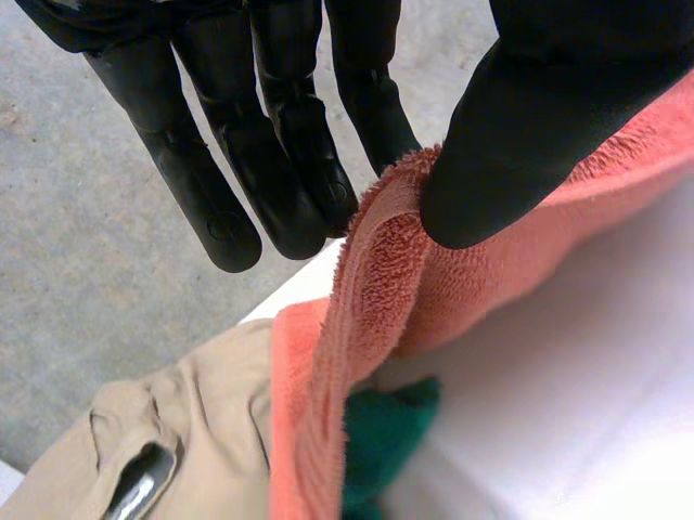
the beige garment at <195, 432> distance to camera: 29.9cm
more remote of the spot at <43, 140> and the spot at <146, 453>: the spot at <43, 140>
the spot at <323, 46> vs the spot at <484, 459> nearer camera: the spot at <484, 459>
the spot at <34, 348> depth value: 58.2cm
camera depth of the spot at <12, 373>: 57.7cm
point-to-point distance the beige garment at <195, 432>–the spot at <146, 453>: 3.4cm
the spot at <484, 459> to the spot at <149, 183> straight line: 55.4cm
